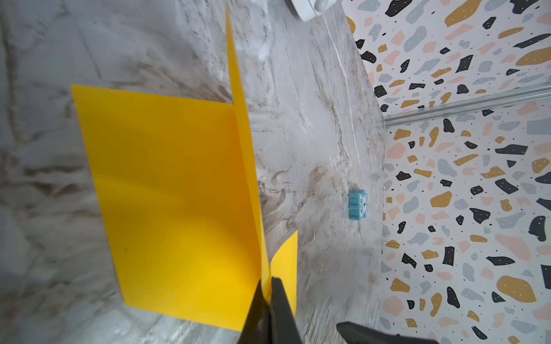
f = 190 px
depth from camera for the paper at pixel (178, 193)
That's 11.4 centimetres.
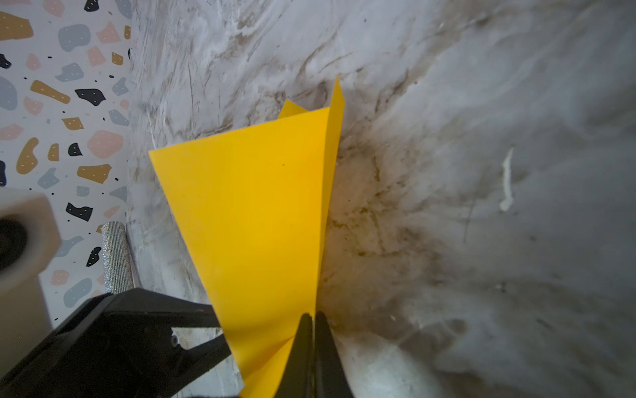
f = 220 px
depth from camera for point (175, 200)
That's 9.3 centimetres.
